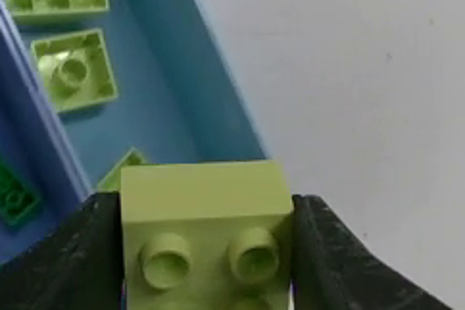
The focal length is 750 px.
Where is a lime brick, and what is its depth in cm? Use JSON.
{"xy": [72, 60], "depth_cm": 32.5}
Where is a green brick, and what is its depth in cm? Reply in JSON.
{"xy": [210, 224], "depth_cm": 13.0}
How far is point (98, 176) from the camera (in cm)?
34.5
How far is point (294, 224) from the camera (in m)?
0.132
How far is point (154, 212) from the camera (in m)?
0.131
